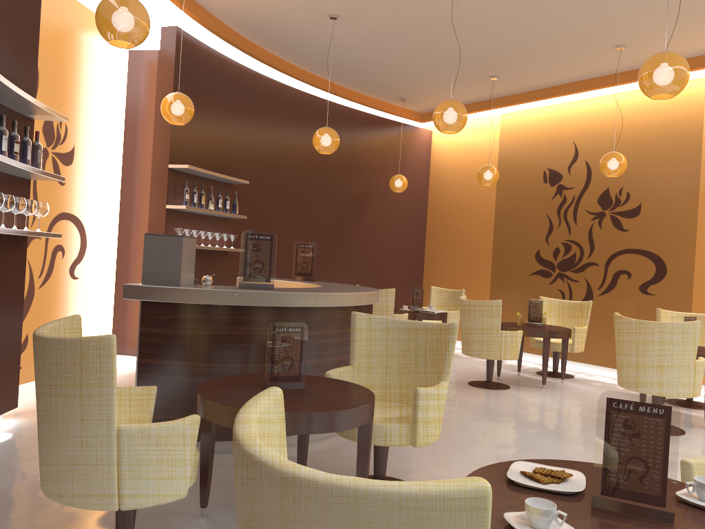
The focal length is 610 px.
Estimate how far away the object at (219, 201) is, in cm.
745.5
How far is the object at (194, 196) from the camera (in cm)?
698.6
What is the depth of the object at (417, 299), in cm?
897.9
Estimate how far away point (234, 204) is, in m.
7.717
